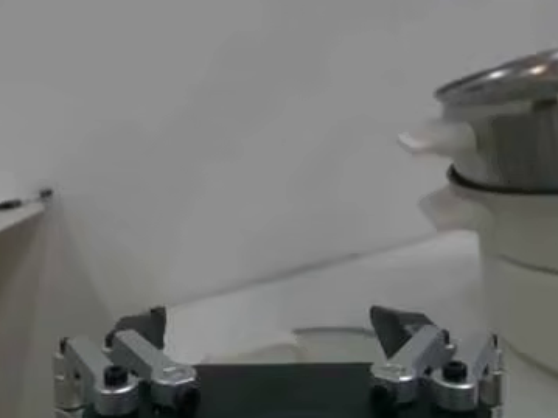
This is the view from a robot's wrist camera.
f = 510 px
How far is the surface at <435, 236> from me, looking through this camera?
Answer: 74.0 cm from the camera.
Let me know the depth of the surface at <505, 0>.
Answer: Approximately 67.9 cm.
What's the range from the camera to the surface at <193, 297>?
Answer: Its depth is about 76.5 cm.
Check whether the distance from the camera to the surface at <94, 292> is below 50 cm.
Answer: nope
